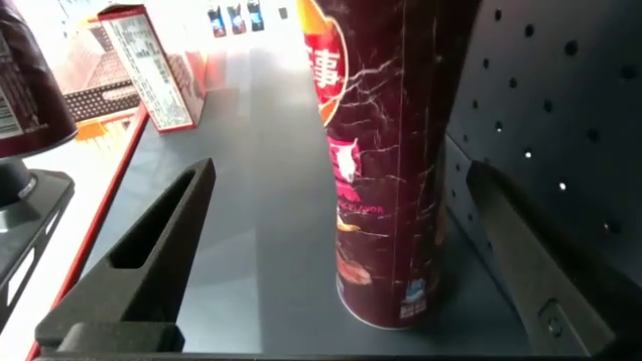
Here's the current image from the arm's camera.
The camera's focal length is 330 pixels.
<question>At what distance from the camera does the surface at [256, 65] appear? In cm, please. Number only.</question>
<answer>57.1</answer>
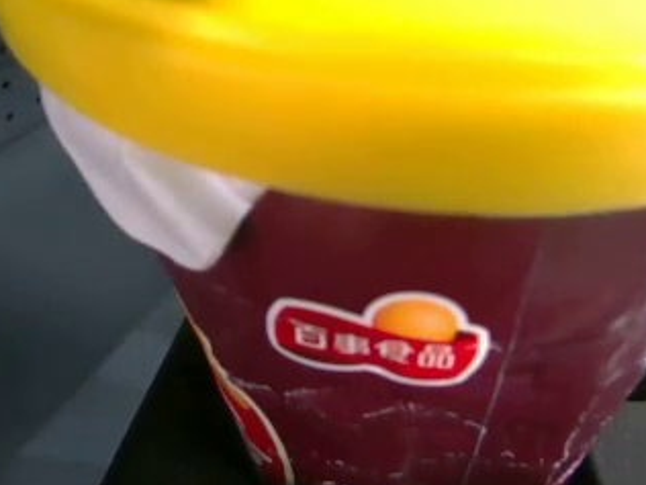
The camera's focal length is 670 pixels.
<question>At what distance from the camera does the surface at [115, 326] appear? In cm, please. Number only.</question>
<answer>34.3</answer>
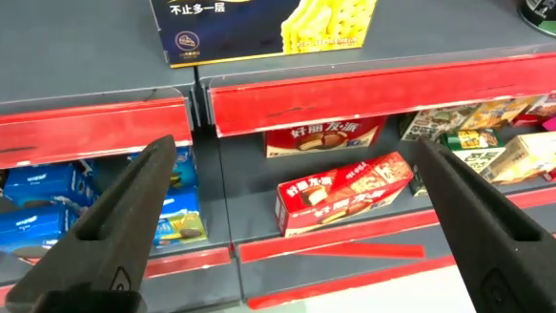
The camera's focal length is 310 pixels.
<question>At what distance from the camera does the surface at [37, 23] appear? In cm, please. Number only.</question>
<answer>28.0</answer>
